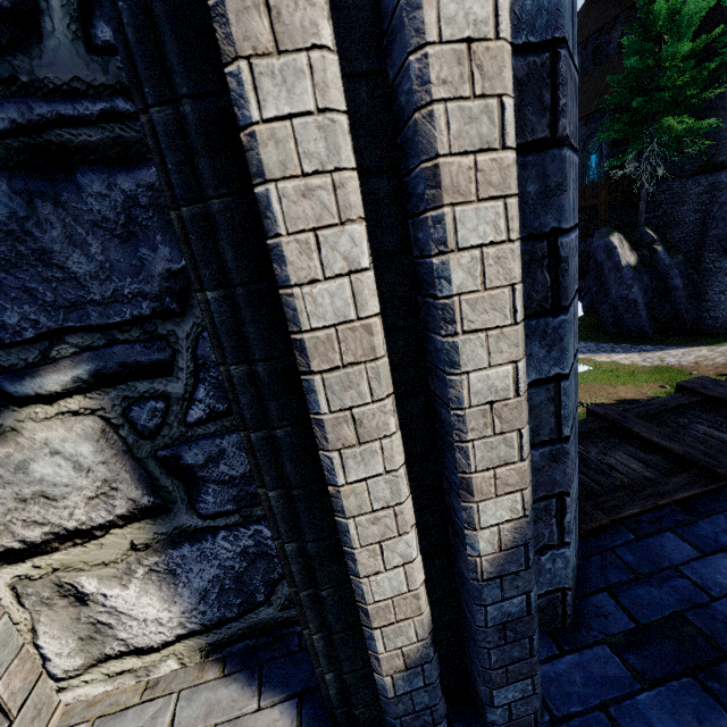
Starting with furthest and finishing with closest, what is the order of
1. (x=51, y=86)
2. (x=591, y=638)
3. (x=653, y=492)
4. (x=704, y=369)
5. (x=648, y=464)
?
(x=704, y=369) > (x=648, y=464) > (x=653, y=492) > (x=591, y=638) > (x=51, y=86)

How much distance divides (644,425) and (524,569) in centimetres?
241

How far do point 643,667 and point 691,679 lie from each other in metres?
0.15

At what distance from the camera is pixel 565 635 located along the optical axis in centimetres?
160

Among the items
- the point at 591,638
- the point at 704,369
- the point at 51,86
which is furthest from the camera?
the point at 704,369

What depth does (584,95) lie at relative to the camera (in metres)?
27.1

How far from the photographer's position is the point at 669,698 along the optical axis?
1.34 m

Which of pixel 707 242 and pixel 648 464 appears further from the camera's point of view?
pixel 707 242

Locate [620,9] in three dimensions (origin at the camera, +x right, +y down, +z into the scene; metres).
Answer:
(17.85, -24.55, 25.22)

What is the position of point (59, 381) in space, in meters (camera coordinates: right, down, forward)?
(-1.10, 0.06, 1.32)

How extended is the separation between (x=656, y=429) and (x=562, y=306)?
2.29 metres

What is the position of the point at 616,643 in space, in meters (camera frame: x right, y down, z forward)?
(1.07, 1.18, 1.54)

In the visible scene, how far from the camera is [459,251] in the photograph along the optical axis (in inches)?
31.7

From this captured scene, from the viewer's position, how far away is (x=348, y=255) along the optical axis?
790 mm

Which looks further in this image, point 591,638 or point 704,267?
point 704,267

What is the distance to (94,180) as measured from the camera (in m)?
1.18

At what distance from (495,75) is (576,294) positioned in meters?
0.93

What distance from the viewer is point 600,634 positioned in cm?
158

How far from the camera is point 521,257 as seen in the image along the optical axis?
1.13 metres

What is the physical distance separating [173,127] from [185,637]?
6.82ft

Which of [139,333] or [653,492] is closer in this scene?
[139,333]

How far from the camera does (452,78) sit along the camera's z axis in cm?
71

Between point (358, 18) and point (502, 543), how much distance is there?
1370 mm
